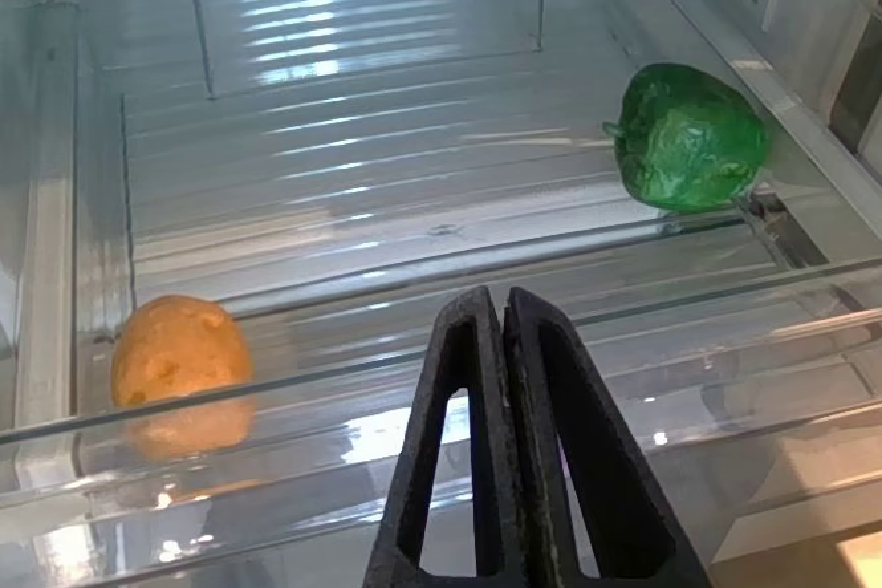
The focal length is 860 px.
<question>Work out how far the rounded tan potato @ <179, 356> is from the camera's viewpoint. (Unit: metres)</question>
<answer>0.362 m.</answer>
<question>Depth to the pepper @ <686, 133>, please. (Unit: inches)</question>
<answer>18.0 in.</answer>
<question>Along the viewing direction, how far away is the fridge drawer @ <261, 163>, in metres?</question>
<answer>0.541 m.</answer>
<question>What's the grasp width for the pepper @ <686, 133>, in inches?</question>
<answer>3.4 in.</answer>
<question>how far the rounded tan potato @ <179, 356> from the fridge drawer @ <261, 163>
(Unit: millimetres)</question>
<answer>216 mm.</answer>
